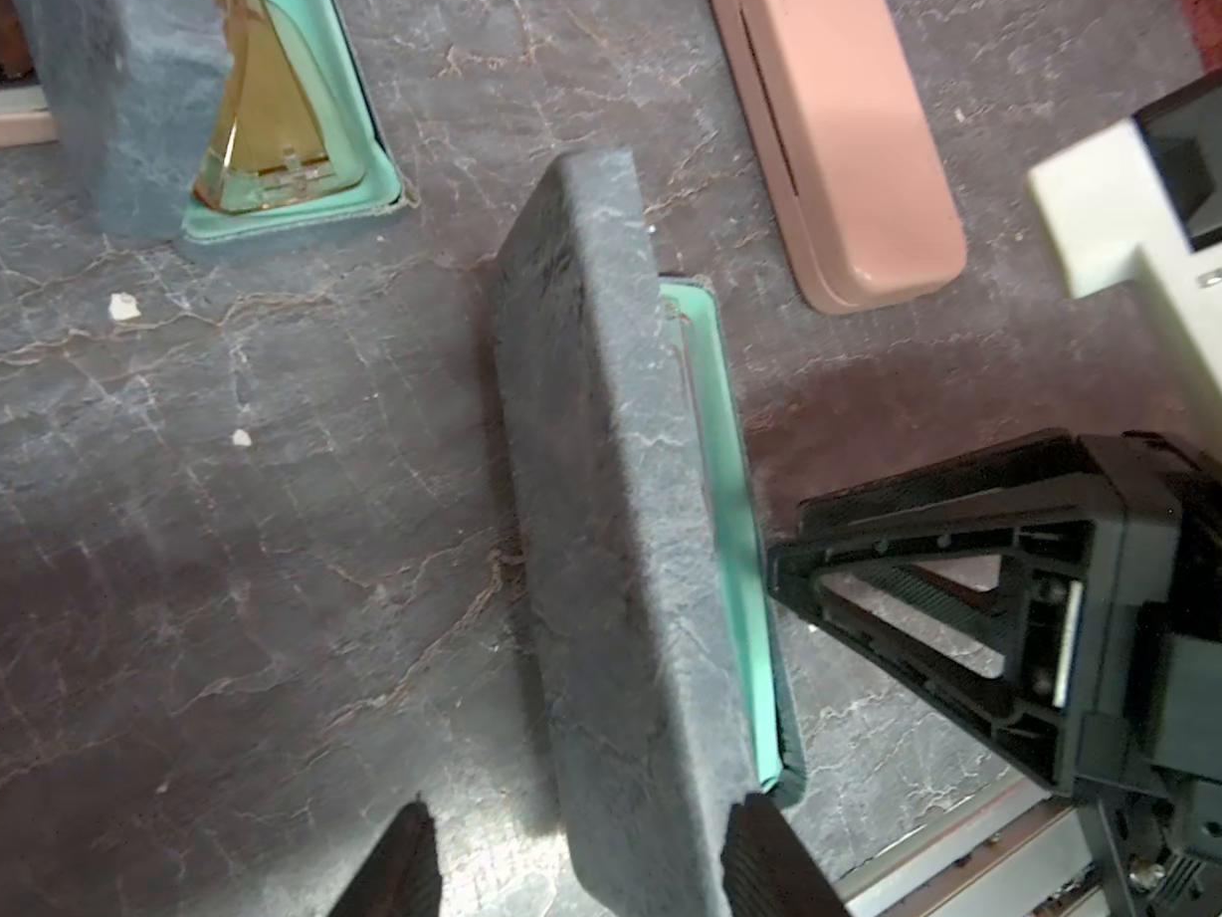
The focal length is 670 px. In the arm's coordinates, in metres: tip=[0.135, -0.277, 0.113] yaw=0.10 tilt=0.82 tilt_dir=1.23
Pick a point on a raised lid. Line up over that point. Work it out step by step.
Raised lid: at (599, 531)
Spot straight below the gripper: (433, 736)
Gap right in the picture ≈ 0.019 m
Gap up in the picture ≈ 0.045 m
Picture right, in the arm's axes = (cos(yaw), sin(yaw)) = (cos(0.10), sin(0.10)) = (0.995, 0.100)
Picture up, in the arm's axes = (-sin(yaw), cos(yaw)) = (-0.100, 0.995)
Move = gap right · picture right + gap up · picture up = 0.019 · (0.995, 0.100) + 0.045 · (-0.100, 0.995) = (0.014, 0.047) m
Goal = tip + move = (0.135, -0.277) + (0.014, 0.047) = (0.149, -0.230) m
Distance to move = √(0.014² + 0.047²) = 0.049 m
Lined up to begin with (within 0.02 m)? 0.049 ≥ 0.02, so no
